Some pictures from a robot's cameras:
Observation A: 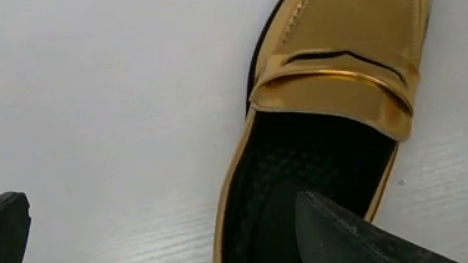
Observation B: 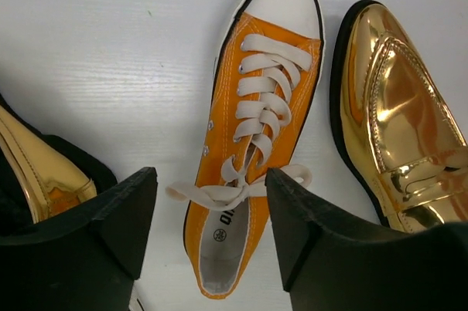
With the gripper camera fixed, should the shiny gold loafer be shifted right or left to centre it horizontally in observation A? left
